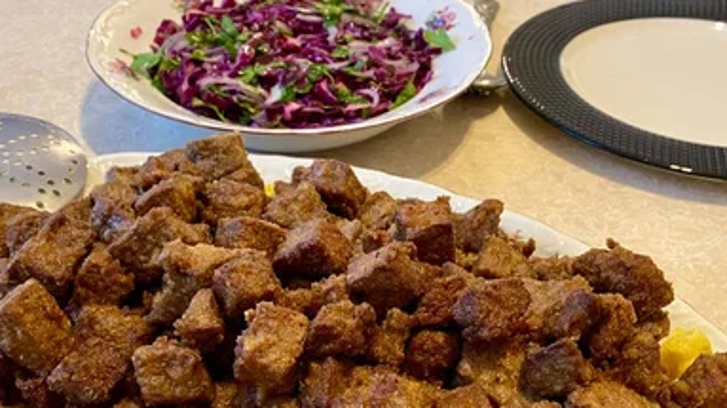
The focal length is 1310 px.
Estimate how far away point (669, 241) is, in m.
0.738
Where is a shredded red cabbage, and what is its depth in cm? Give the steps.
Pixel: (291, 57)
Endpoints: (131, 61), (450, 46)
Span in pixels = sqrt((450 - 131)^2 + (61 - 46)^2) = 319 px
Physical span: about 19.8 cm
Distance = focal length * physical span / span in pixels = 1310 * 19.8 / 319 = 81.3 cm
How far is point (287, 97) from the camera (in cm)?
76.9
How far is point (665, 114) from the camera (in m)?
0.830
